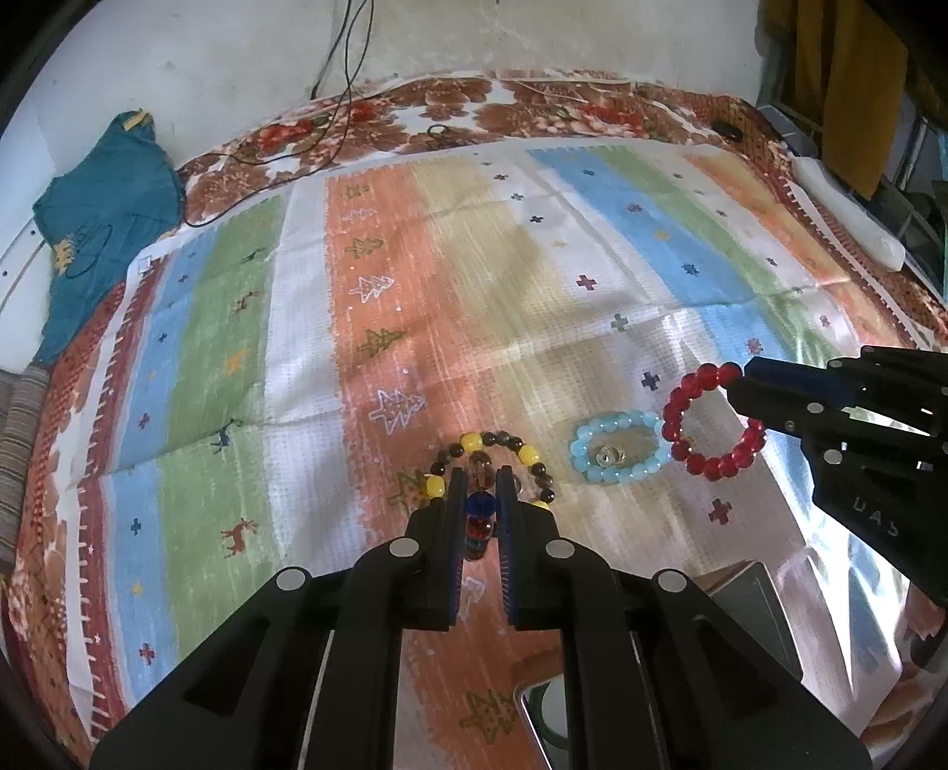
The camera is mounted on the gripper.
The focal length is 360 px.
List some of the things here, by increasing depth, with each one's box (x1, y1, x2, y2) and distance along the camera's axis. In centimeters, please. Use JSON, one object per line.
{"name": "light blue bead bracelet", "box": [569, 410, 671, 483], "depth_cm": 23.6}
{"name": "silver ring", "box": [595, 445, 626, 468], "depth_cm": 23.7}

